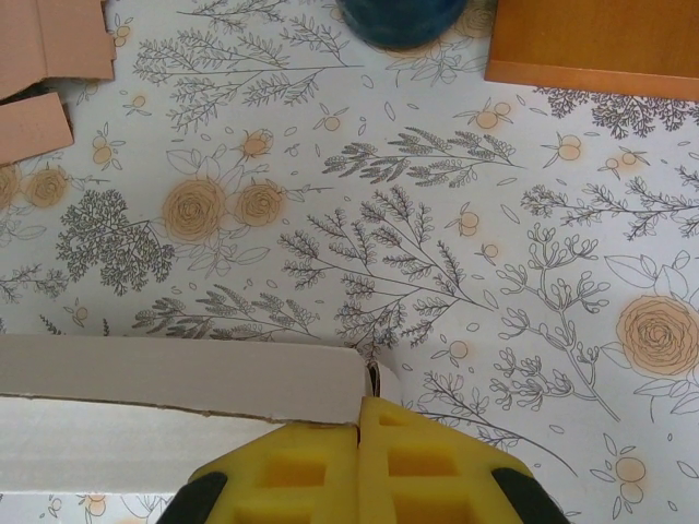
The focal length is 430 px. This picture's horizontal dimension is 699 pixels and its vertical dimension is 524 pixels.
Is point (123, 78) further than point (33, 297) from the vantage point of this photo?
Yes

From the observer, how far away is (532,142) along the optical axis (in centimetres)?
23.6

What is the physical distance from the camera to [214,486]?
0.06 meters

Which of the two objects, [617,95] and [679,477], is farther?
[617,95]

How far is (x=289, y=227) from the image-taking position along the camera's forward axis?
0.807 ft

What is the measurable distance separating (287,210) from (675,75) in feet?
0.70

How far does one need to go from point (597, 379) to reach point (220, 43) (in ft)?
0.98

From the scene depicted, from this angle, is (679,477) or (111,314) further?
(111,314)

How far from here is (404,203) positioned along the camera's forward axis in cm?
23.9

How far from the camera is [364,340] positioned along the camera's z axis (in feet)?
0.75

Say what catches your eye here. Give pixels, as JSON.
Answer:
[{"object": "paper box", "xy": [176, 377]}]

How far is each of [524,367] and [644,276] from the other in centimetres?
7.7

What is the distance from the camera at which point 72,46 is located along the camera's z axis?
277 millimetres

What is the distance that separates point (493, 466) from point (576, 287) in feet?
0.59

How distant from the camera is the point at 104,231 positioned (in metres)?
0.26

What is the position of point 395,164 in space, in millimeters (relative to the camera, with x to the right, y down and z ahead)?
(25, -56, 245)

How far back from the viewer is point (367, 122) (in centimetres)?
25.2

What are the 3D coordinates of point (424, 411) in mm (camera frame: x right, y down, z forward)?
(36, 76, 216)
